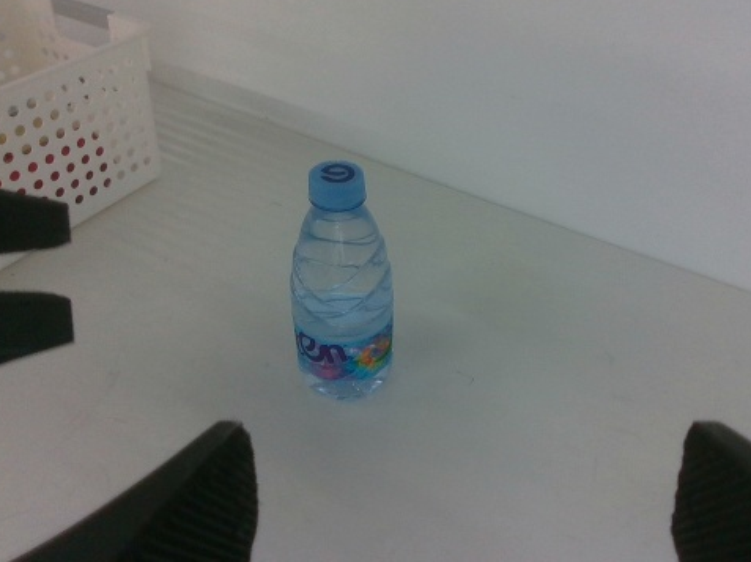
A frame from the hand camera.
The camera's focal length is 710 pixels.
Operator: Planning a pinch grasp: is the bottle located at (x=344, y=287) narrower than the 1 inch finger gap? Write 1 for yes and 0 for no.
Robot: 0
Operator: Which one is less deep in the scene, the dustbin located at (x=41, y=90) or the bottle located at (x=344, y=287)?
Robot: The bottle.
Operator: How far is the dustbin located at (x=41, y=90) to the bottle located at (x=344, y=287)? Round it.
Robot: Straight line: 12 inches.
